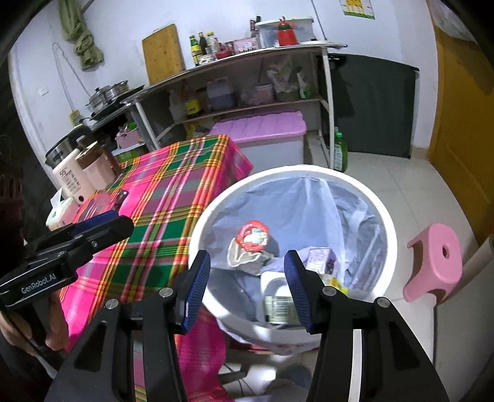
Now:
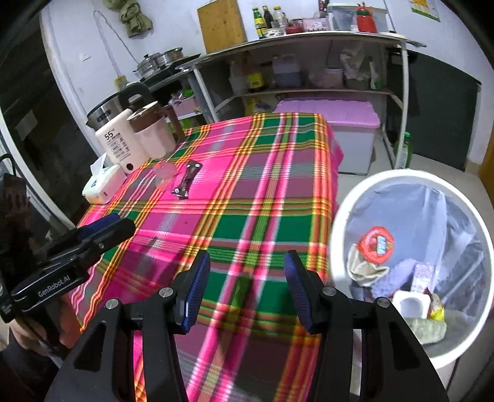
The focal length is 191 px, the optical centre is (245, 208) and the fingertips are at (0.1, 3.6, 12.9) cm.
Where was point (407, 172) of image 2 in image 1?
[283, 169]
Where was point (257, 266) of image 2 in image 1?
[149, 257]
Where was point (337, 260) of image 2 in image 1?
[193, 249]
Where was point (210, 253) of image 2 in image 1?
[124, 253]
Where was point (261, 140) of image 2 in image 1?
[171, 166]
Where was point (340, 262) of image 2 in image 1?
[195, 248]
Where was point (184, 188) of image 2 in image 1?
[114, 211]
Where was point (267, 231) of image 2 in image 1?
[158, 233]
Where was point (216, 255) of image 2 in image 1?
[127, 254]
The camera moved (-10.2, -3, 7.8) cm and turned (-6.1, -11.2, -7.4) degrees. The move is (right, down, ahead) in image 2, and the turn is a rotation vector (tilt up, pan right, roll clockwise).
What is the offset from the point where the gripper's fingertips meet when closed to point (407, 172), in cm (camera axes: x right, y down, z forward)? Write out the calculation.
Match in image 1: (283, 169)
Lens distortion: too large to triangulate
Estimated depth ≈ 18.4 cm
Right of the camera ≈ 21.9 cm
Down from the camera ≈ -4.8 cm
Offset = (right, down, depth) − fingertips = (21.9, -4.8, 18.4) − (0.1, 3.6, 12.9) = (21.8, -8.4, 5.5) cm
Would the fingertips close on that exact spot? no
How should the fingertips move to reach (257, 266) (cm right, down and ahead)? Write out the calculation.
Match in image 1: (149, 257)
Lens distortion: too large to triangulate
Estimated depth ≈ 17.8 cm
Right of the camera ≈ 1.2 cm
Down from the camera ≈ 5.6 cm
Offset = (right, down, depth) − fingertips = (1.2, 5.6, 17.8) − (0.1, 3.6, 12.9) = (1.1, 2.0, 4.9) cm
Would the fingertips close on that exact spot? no
